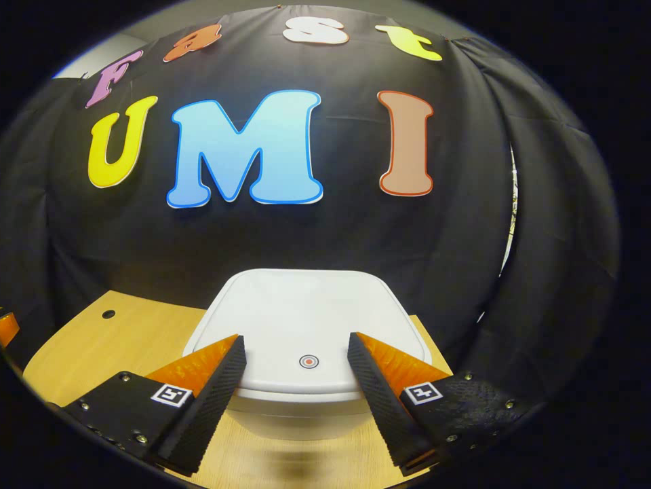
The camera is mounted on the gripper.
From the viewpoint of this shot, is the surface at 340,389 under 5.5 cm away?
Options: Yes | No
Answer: No
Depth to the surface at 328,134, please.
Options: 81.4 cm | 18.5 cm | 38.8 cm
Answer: 38.8 cm
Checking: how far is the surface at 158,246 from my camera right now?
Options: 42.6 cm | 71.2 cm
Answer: 42.6 cm
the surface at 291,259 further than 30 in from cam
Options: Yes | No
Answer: No
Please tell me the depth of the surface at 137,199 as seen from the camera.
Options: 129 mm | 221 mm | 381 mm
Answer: 381 mm
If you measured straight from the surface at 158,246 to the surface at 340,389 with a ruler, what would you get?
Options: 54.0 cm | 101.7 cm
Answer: 54.0 cm
